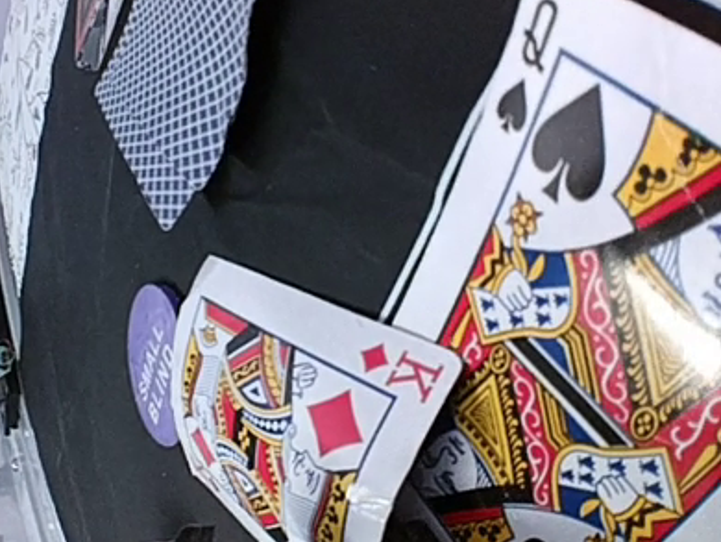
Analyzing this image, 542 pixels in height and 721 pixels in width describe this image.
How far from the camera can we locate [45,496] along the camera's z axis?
0.349 meters

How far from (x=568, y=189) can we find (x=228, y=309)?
0.078 meters

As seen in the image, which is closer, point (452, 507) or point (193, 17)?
point (452, 507)

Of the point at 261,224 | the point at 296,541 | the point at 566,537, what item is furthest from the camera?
the point at 261,224

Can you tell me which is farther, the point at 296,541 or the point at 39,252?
the point at 39,252

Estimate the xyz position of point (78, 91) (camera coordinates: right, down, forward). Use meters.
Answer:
(-0.119, -0.076, 0.241)

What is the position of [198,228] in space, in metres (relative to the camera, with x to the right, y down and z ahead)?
(-0.040, -0.010, 0.151)

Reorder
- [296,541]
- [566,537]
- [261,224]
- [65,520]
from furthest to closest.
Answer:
[65,520] > [261,224] > [296,541] > [566,537]

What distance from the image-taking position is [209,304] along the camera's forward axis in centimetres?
13.3

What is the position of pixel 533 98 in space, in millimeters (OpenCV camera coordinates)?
(22, -21, 75)

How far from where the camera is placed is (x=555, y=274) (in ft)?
0.245

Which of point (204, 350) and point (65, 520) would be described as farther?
point (65, 520)

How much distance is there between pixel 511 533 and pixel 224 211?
0.093m

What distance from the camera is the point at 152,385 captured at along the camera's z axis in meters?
0.175

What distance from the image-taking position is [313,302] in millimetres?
112

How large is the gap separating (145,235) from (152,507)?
89mm

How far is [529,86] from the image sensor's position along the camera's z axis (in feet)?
0.249

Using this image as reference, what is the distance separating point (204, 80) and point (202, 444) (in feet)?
0.269

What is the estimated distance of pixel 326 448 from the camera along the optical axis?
9.7 centimetres

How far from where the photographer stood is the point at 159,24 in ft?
0.529

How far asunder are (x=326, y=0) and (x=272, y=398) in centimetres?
7.2

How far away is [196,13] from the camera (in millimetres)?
140

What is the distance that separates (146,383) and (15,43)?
35.8cm
